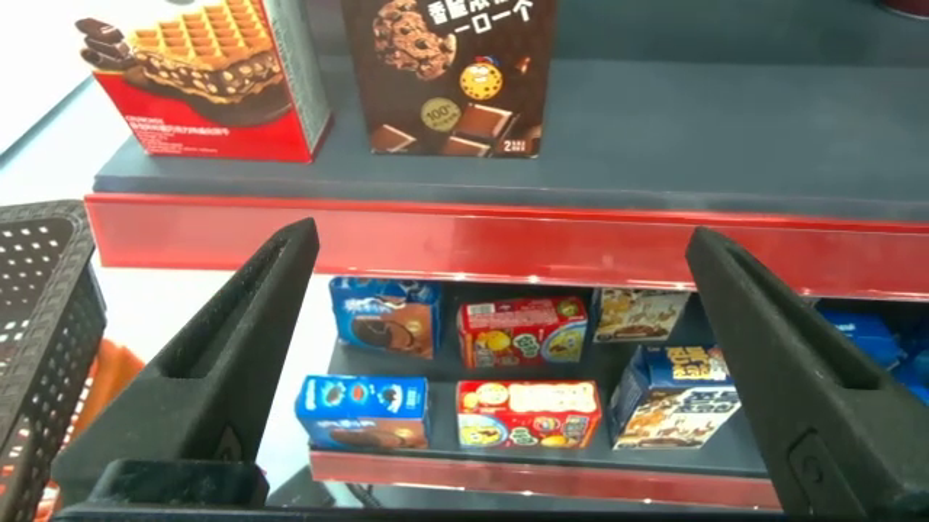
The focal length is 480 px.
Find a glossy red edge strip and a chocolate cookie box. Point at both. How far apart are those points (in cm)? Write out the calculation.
Glossy red edge strip: pixel (491, 244), depth ≈ 22.4 cm
Chocolate cookie box: pixel (453, 55), depth ≈ 19.8 cm
Difference across the image ≈ 7.9 cm
Depth difference = 22.4 - 19.8 = 2.6 cm
Straight-line distance = sqrt(difference across the image^2 + depth difference^2) = sqrt(7.9^2 + 2.6^2) = 8.3 cm
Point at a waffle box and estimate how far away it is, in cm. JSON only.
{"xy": [205, 63], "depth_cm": 19.7}
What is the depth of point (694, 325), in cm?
58.4
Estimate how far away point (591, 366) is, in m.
0.563
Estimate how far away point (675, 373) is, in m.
0.420
